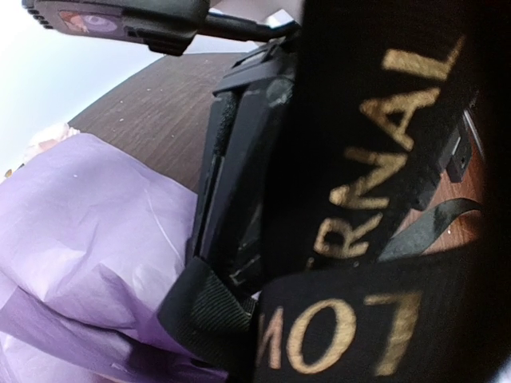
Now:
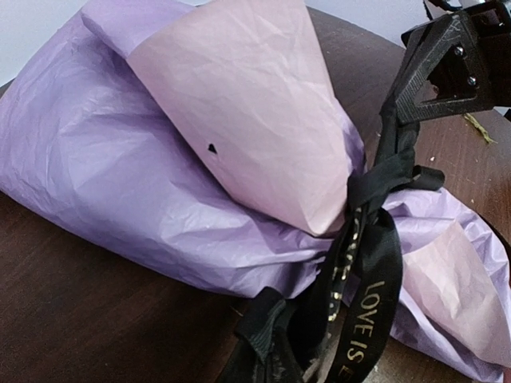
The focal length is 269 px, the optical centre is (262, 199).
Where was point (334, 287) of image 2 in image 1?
moved
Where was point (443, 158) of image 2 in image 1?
hidden
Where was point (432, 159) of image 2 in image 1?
hidden
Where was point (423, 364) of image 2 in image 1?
out of view
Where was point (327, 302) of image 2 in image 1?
moved
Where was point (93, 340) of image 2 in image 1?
out of view
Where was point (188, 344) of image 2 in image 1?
out of view
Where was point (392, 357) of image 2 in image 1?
out of view
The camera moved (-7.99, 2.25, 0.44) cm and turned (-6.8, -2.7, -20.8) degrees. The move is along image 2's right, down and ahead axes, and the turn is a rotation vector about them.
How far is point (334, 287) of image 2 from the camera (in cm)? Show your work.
In image 1: it moved, so can't triangulate
Depth by eye ≈ 9.2 cm
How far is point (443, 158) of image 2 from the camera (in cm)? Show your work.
In image 1: hidden, so can't triangulate
Depth by eye ≈ 25.8 cm
